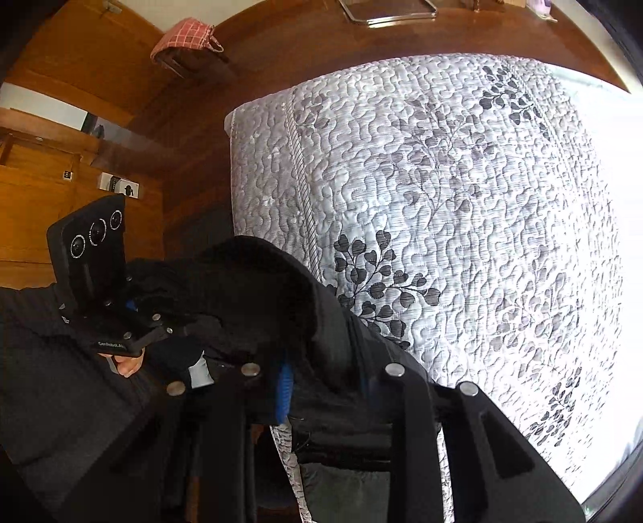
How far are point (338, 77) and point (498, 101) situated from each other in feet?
0.989

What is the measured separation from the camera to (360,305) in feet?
1.122

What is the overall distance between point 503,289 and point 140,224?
1.401 meters

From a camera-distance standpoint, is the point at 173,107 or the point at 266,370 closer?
the point at 266,370

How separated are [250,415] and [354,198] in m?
0.322

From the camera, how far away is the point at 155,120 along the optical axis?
1328 mm

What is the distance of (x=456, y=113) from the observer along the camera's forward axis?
0.306 m

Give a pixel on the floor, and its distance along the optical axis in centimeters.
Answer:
(281, 60), 103.1 centimeters

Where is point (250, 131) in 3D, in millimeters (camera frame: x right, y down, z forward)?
(-139, -254, 415)

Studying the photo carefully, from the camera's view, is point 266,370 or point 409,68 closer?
point 266,370

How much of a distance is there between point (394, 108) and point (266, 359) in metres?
0.406

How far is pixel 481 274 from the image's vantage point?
0.969ft

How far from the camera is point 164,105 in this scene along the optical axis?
130.3cm

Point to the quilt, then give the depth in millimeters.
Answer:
[462, 201], 306 millimeters

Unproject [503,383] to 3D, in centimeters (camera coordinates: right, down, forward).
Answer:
(28.6, 18.9, 27.7)

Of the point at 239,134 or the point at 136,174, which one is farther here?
the point at 136,174

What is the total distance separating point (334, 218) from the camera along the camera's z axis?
0.357m

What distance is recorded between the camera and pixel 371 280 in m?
0.339

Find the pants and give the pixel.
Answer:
(257, 290)

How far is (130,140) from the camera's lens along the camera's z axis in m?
1.424
